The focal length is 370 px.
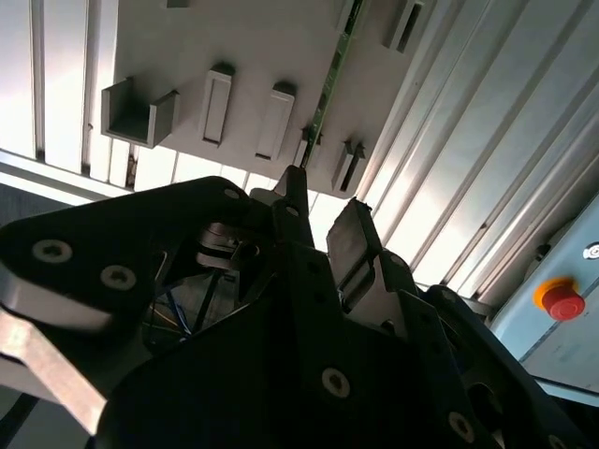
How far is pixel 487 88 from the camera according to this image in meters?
0.276

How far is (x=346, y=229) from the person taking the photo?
0.492 feet

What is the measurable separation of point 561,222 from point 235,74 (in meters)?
0.310

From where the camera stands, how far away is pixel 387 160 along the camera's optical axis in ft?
1.021

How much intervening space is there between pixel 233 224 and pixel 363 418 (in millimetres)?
63

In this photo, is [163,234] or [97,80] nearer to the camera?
[163,234]

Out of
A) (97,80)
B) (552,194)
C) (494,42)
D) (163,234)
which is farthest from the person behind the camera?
(552,194)

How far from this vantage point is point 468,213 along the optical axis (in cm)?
33.4

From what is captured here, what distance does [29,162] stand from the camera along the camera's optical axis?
0.328 metres

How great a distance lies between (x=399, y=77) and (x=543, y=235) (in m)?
0.205

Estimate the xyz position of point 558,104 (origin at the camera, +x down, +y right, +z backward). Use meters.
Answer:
(-0.089, 0.198, -0.279)

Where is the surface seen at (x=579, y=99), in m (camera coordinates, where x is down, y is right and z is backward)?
(-0.092, 0.213, -0.277)

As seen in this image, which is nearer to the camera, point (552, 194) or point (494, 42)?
point (494, 42)

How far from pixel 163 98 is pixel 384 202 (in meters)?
0.200

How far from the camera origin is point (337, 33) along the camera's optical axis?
0.256 m

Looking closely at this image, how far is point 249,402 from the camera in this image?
0.205 feet

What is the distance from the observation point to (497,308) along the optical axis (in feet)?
1.272
